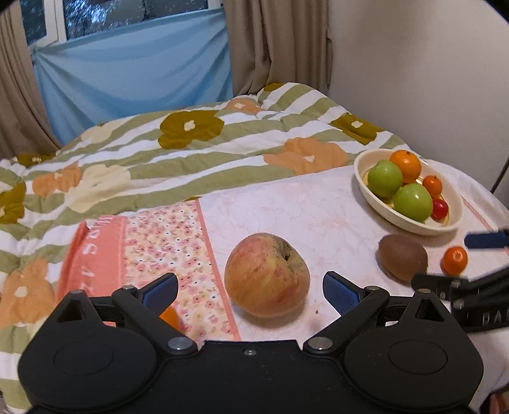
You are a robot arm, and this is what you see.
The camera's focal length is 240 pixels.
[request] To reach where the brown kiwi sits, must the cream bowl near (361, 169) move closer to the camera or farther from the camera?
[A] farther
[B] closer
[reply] [B] closer
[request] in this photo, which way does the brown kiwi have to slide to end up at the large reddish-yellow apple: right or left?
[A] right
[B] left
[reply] [B] left
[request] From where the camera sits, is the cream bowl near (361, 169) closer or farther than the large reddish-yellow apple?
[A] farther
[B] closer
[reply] [A] farther
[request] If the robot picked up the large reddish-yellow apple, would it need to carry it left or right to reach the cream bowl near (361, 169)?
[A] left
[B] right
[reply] [B] right
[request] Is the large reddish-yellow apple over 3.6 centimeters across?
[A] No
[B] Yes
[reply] [B] Yes
